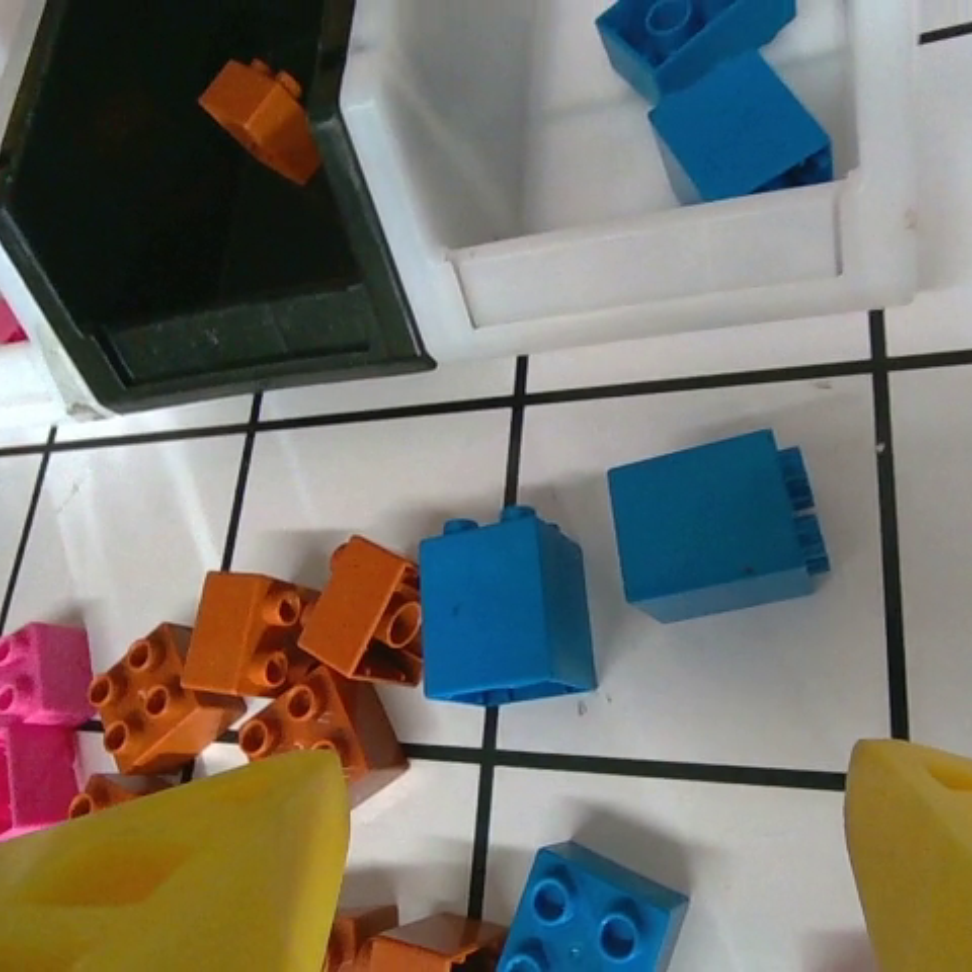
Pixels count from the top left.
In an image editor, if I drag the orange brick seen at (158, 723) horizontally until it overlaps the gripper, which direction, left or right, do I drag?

right

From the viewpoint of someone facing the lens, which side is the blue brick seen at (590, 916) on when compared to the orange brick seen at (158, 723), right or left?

left

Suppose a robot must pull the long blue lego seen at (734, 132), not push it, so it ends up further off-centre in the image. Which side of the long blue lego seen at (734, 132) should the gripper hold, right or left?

right

